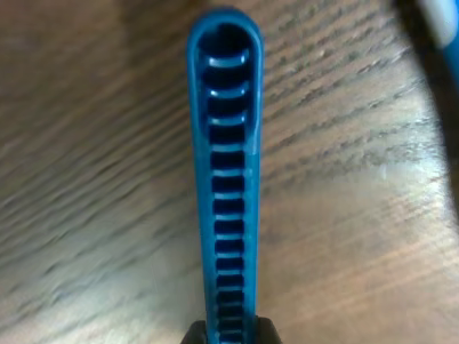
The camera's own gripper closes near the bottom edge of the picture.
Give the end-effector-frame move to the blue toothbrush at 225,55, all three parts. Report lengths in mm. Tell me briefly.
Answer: Go 1 mm right, 68 mm up and 7 mm back.
